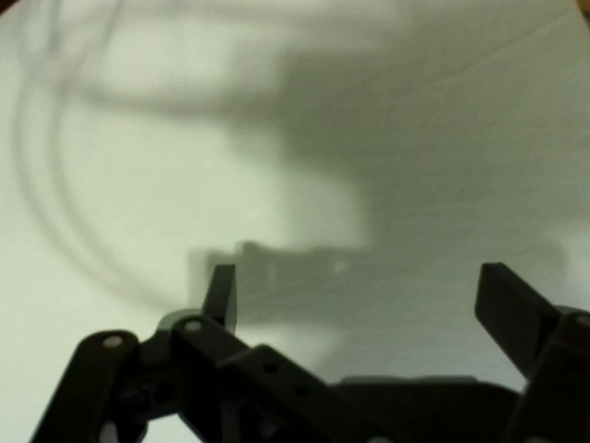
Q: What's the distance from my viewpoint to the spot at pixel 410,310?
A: It's roughly 22.0 cm from the lens.
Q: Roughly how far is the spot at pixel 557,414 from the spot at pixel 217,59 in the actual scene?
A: roughly 17.1 cm
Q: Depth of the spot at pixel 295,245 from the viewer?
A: It's about 21.1 cm away.
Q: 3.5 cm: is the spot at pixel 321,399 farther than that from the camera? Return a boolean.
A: true
